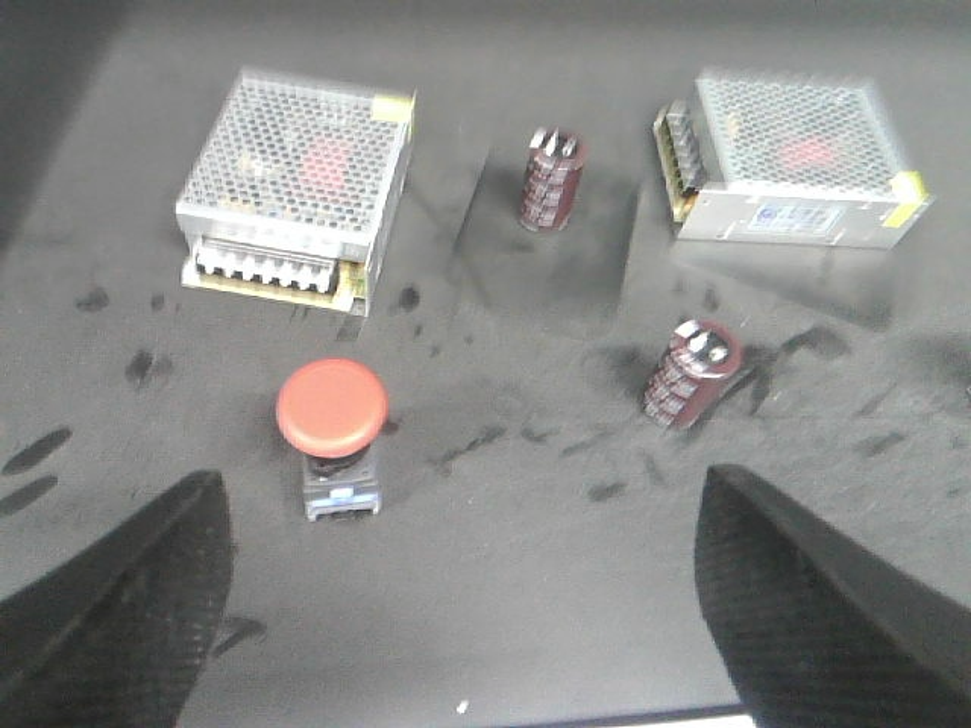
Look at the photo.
The Euclidean distance from the gripper fingertips to the dark stain at (52, 440) is 282 mm.
